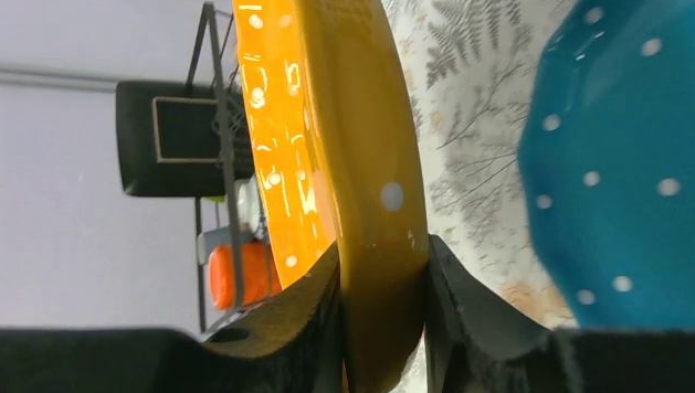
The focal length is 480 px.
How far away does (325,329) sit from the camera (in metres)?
0.088

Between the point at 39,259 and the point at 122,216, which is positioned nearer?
the point at 39,259

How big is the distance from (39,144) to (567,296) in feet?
3.104

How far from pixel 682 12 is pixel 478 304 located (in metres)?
0.171

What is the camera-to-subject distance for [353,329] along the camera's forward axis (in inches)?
4.44

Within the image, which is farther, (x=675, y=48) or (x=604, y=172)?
(x=604, y=172)

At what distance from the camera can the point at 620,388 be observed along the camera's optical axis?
0.098 feet

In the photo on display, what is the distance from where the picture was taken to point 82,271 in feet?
2.788

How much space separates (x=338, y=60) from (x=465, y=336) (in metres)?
0.064

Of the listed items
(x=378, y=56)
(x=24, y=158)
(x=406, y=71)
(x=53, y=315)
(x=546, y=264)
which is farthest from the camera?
(x=24, y=158)

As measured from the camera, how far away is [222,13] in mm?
820

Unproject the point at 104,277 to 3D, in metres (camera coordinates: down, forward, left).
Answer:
(0.139, 0.859, 0.415)

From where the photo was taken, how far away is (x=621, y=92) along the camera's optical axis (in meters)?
0.203

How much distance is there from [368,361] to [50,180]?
92.5cm

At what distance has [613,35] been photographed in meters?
0.205

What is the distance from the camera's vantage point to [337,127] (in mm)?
105

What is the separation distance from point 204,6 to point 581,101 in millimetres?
579

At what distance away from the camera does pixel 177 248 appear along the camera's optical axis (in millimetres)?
922

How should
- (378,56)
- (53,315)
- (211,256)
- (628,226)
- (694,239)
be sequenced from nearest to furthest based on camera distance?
1. (378,56)
2. (694,239)
3. (628,226)
4. (211,256)
5. (53,315)

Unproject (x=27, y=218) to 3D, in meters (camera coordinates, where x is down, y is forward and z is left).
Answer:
(0.036, 0.844, 0.533)

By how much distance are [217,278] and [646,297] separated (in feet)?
1.686

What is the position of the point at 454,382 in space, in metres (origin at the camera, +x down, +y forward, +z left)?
(0.029, 0.072, -0.016)

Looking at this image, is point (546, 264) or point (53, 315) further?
point (53, 315)
